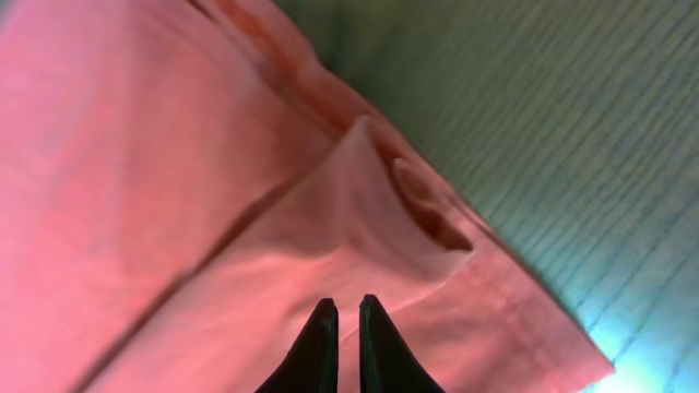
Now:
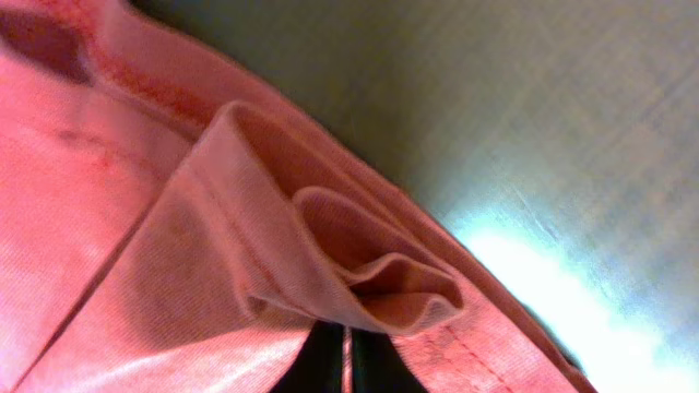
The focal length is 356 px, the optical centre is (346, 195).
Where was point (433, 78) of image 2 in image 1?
[481, 178]
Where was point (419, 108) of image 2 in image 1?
[475, 195]
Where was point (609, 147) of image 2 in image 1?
[599, 213]
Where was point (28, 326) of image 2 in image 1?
[237, 332]
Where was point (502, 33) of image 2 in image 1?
[520, 152]
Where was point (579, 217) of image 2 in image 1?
[588, 258]
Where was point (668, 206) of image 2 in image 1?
[651, 250]
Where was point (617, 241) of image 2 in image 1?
[620, 275]
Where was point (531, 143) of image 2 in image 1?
[547, 212]
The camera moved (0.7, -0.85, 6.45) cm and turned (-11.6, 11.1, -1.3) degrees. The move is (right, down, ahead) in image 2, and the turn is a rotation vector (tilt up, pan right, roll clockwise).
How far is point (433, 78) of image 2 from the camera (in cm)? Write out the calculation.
Match in image 1: (481, 178)
Lens distortion: small
With the camera's turn undone = (481, 178) rotated by (11.6, -11.1, 1.3) degrees = (410, 109)
Shift in y = 109 - 78 = 31 px
Pixels from centre = 109 - 195 = -86 px
Depth = (focal length * move down - pixels from centre * move ahead) / shift = (356 * (-0.85) - (-86) * 6.45) / 31 = (-302.6 - (-554.7)) / 31 = 252.1 / 31 = 8.1 cm
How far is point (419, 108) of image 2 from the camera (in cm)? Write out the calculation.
Match in image 1: (475, 195)
Lens distortion: small
With the camera's turn undone = (475, 195) rotated by (11.6, -11.1, 1.3) degrees = (404, 126)
Shift in y = 126 - 108 = 18 px
Pixels from centre = 126 - 195 = -69 px
Depth = (focal length * move down - pixels from centre * move ahead) / shift = (356 * (-0.85) - (-69) * 6.45) / 18 = (-302.6 - (-445.05)) / 18 = 142.45 / 18 = 7.9 cm
